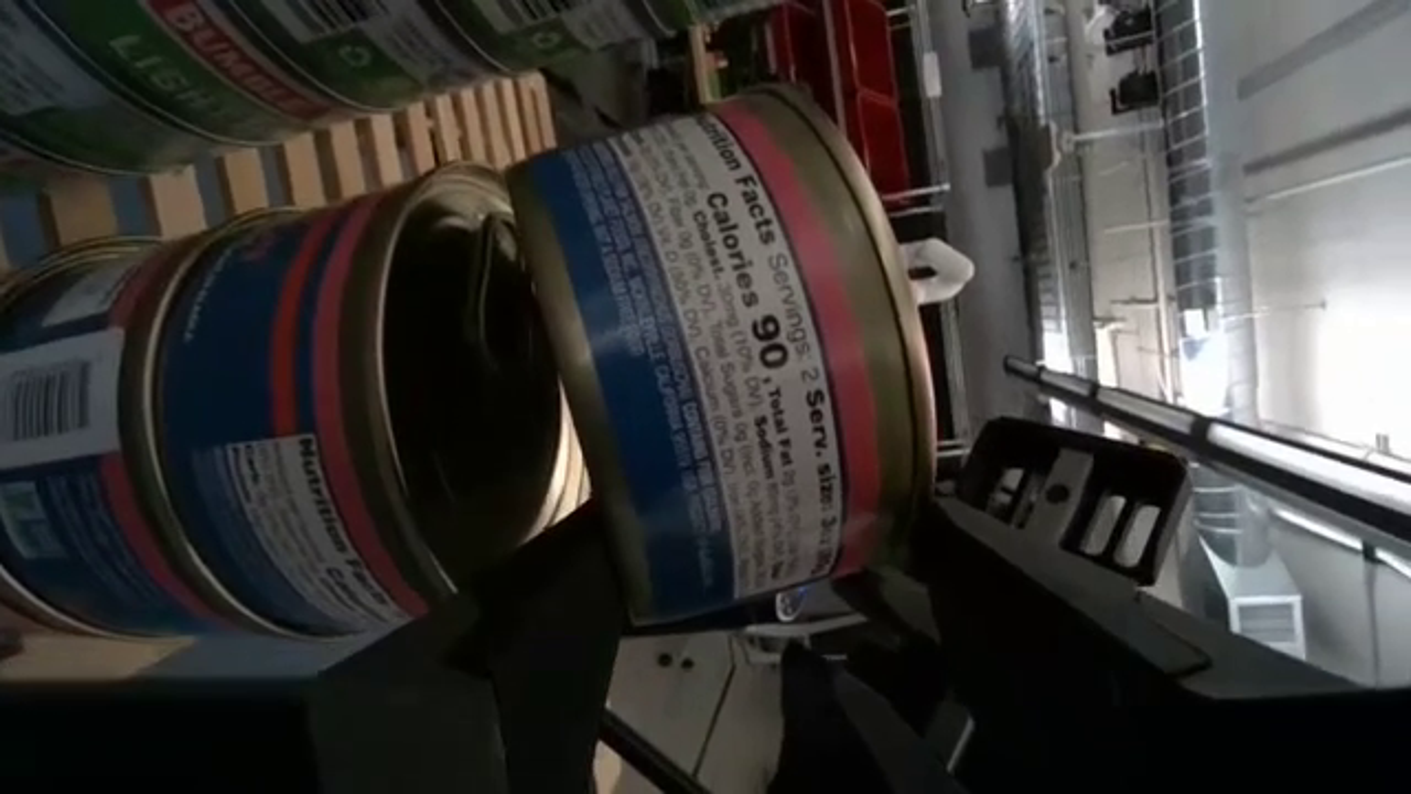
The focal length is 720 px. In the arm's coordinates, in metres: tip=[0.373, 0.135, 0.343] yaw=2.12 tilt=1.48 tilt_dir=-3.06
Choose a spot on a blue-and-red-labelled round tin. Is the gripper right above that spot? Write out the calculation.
Blue-and-red-labelled round tin: pixel (84, 561)
Spot straight below the gripper: (776, 527)
Offset right in the image ~ -0.019 m
Offset up in the image ~ -0.004 m
Image right, in the arm's axes = (cos(yaw), sin(yaw)) = (cos(2.12), sin(2.12)) = (-0.522, 0.853)
Image up, in the arm's axes = (-sin(yaw), cos(yaw)) = (-0.853, -0.522)
Move = offset right * image right + offset up * image up = -0.019 * (-0.522, 0.853) + (-0.004) * (-0.853, -0.522) = (0.013, -0.014) m
Target = tip + move = (0.373, 0.135) + (0.013, -0.014) = (0.386, 0.121) m
Length of the move = sqrt(0.013**2 + (-0.014)**2) = 0.019 m
Lined up (within 0.02 m)? 0.019 < 0.02, so yes
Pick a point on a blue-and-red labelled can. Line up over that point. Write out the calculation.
Blue-and-red labelled can: pixel (728, 305)
Spot straight below the gripper: (776, 527)
Offset right in the image ~ -0.036 m
Offset up in the image ~ 0.010 m
Image right, in the arm's axes = (cos(yaw), sin(yaw)) = (cos(2.12), sin(2.12)) = (-0.522, 0.853)
Image up, in the arm's axes = (-sin(yaw), cos(yaw)) = (-0.853, -0.522)
Move = offset right * image right + offset up * image up = -0.036 * (-0.522, 0.853) + 0.010 * (-0.853, -0.522) = (0.010, -0.036) m
Target = tip + move = (0.373, 0.135) + (0.010, -0.036) = (0.383, 0.099) m
Length of the move = sqrt(0.010**2 + (-0.036)**2) = 0.037 m
Lined up to begin with (within 0.02 m)? 0.037 >= 0.02, so no
